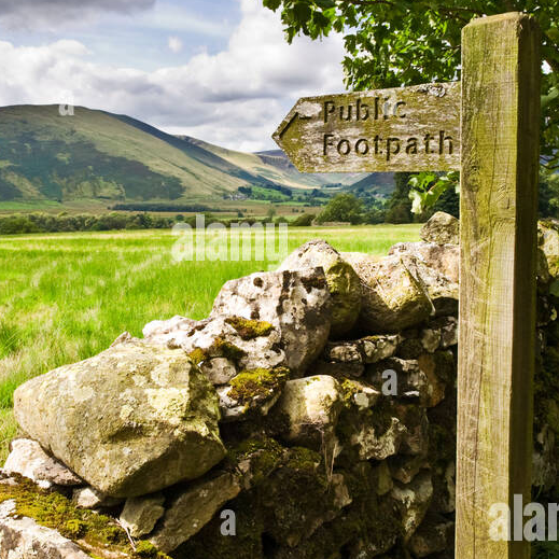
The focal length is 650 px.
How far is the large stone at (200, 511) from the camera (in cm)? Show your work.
Endpoints: (152, 544), (229, 471)
Physical size ≈ 37.6 cm
Apparent size = √((229 − 152)² + (544 − 471)²) = 106 px
Distance = focal length × physical size / apparent size = 650 × 37.6 / 106 = 230.6 cm
